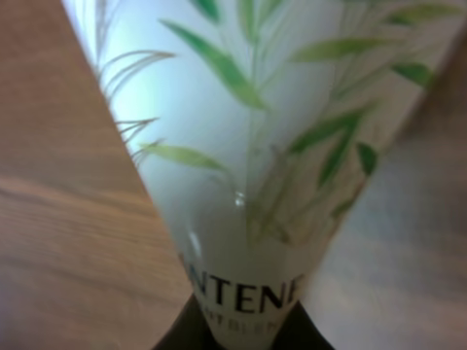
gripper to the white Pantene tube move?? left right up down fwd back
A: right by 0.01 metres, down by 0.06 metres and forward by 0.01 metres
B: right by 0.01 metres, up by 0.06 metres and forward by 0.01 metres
B

